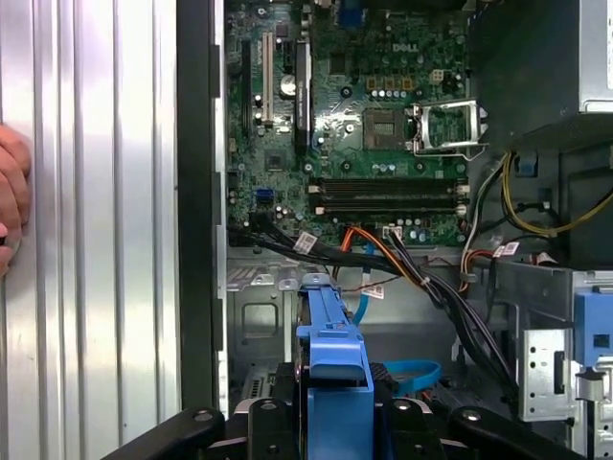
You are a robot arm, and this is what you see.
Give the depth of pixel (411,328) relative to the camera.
~16 in
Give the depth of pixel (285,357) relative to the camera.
~15 in
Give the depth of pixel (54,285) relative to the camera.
~15 in
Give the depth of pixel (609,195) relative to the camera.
~13 in
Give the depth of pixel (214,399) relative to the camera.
~9 in
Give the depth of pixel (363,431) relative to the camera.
~5 in
